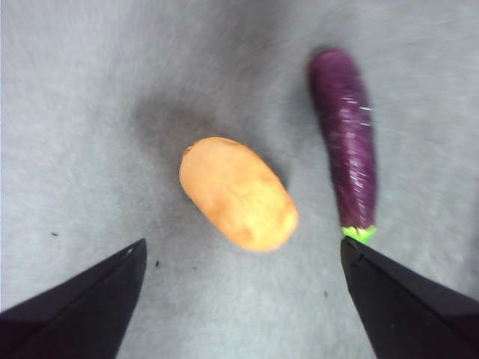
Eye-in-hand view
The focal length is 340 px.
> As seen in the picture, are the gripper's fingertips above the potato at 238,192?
No.
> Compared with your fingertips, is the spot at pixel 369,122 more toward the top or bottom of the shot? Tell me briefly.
The spot at pixel 369,122 is closer to the top edge than the fingertips.
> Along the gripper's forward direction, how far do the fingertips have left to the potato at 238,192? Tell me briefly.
The approach depth from the fingertips to the potato at 238,192 is about 8.7 cm.
